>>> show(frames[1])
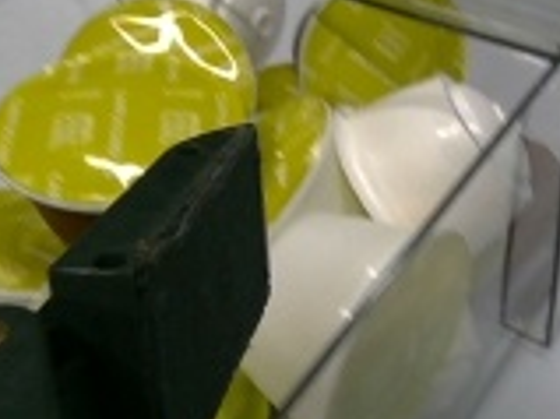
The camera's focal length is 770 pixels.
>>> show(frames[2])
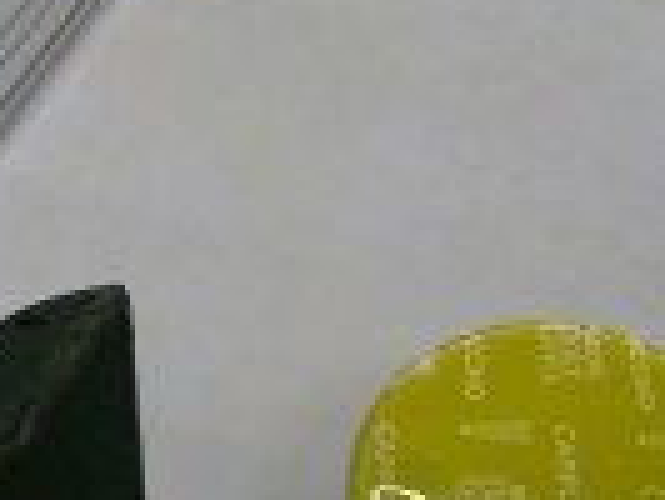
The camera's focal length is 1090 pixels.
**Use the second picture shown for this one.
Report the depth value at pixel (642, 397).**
Somewhere near 13.4 cm.

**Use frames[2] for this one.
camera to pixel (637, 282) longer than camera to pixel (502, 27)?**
No

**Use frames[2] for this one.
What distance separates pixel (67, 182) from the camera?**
21.6 cm or so.

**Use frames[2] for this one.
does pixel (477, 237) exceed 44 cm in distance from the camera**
No

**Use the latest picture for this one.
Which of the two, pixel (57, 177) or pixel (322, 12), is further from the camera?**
Farther: pixel (322, 12)

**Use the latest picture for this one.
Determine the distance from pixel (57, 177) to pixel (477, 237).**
Best guess: 8.2 cm.

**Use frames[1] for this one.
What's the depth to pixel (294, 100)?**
It's 19.7 cm away.

